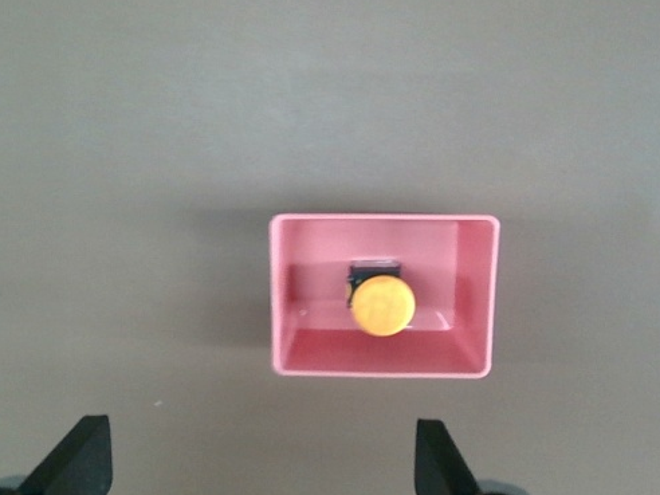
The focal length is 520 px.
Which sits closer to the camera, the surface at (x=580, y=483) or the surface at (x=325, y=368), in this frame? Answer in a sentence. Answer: Of the surface at (x=325, y=368) and the surface at (x=580, y=483), the one nearer the lens is the surface at (x=325, y=368).
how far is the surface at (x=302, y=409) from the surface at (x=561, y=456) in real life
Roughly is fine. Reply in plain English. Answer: Straight-line distance, the surface at (x=561, y=456) to the surface at (x=302, y=409): 8 inches.
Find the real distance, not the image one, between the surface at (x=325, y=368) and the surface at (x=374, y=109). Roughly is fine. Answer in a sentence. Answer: The direct distance between the surface at (x=325, y=368) and the surface at (x=374, y=109) works out to 8 inches.
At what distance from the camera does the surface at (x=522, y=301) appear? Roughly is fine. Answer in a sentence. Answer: Measured from the camera, the surface at (x=522, y=301) is 16 inches away.
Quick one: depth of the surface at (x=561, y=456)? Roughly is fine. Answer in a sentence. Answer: The surface at (x=561, y=456) appears at a camera distance of 17 inches.
